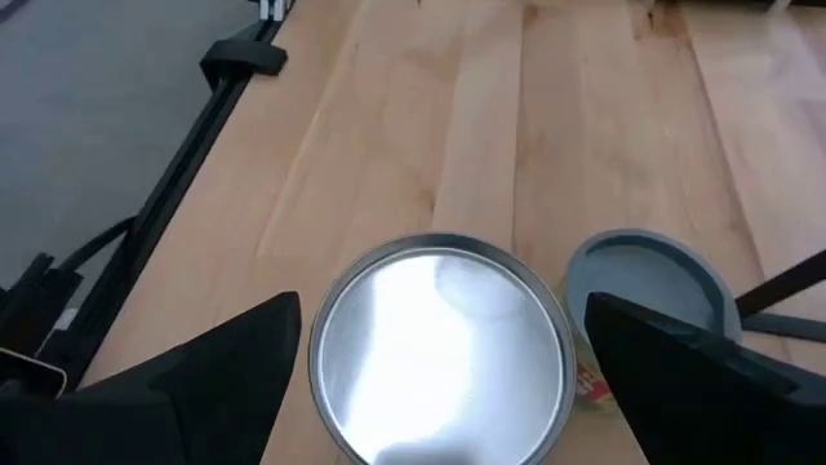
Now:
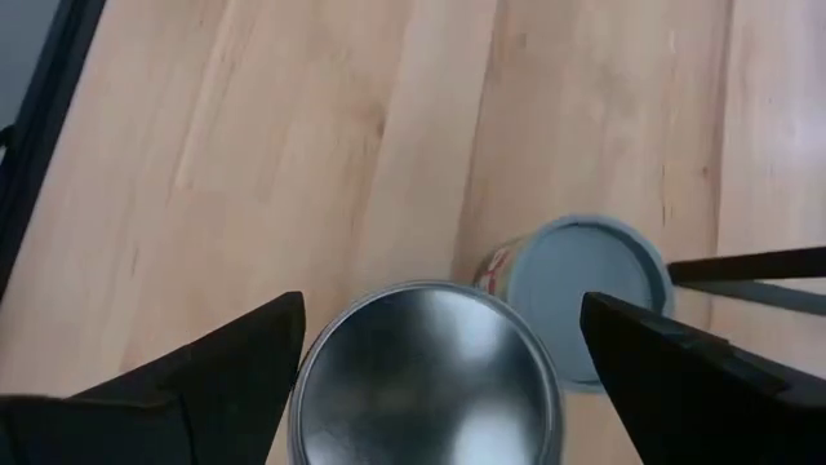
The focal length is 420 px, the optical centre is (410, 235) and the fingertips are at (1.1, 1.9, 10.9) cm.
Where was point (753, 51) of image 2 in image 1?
[742, 138]
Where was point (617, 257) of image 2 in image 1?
[668, 269]
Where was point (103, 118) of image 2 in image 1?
[205, 209]
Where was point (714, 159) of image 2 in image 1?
[738, 216]
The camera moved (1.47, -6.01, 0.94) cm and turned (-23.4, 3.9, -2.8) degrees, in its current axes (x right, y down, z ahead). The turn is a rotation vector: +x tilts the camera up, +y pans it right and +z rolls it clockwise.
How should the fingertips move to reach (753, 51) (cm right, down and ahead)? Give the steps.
Same point in image 1: (742, 138)
Lens distortion: small
With the camera's turn undone = (742, 138) rotated by (23.4, -3.9, 2.8) degrees = (764, -42)
Shift in y = -42 - 51 = -93 px
Pixels from centre = -42 - 235 = -277 px
Depth = (focal length × move down - pixels from centre × move ahead) / shift = (420 × (-6.01) - (-277) × 0.94) / (-93) = (-2524.2 - (-260.38)) / (-93) = -2263.82 / (-93) = 24.3 cm
Right of the camera ≈ 20.1 cm
Down from the camera ≈ -10.8 cm
Offset = (right, down, depth) - fingertips = (20.1, -10.8, 24.3) - (1.1, 1.9, 10.9) = (19.0, -12.7, 13.4) cm
Between the fingers? no
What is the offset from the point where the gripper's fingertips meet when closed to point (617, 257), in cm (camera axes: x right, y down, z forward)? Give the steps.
Same point in image 1: (668, 269)
Lens distortion: small
With the camera's turn undone = (668, 269) rotated by (23.4, -3.9, 2.8) degrees = (643, 107)
Shift in y = 107 - 257 = -150 px
Pixels from centre = 107 - 235 = -128 px
Depth = (focal length × move down - pixels from centre × move ahead) / shift = (420 × (-6.01) - (-128) × 0.94) / (-150) = (-2524.2 - (-120.32)) / (-150) = -2403.88 / (-150) = 16.0 cm
Right of the camera = (x - centre x) × depth / focal length = (617 - 410) × 16.0 / 420 = 7.9 cm
Down from the camera = (y - centre y) × depth / focal length = (257 - 235) × 16.0 / 420 = 0.8 cm
Offset = (right, down, depth) - fingertips = (7.9, 0.8, 16.0) - (1.1, 1.9, 10.9) = (6.8, -1.1, 5.1) cm
Between the fingers? no
